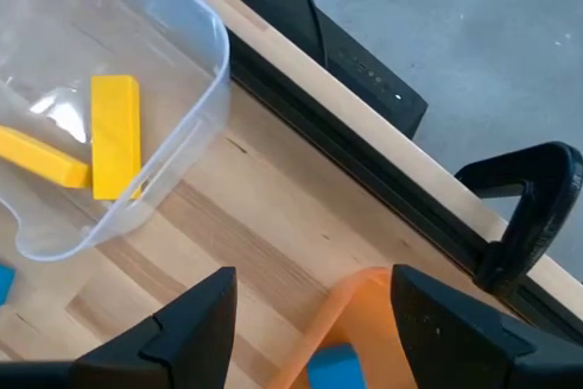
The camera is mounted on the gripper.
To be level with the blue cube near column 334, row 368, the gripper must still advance 80 mm.
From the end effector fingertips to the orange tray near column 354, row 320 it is 155 mm.
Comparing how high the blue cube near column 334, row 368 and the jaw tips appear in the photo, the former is lower.
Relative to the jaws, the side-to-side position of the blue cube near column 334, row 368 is 19 mm to the right.
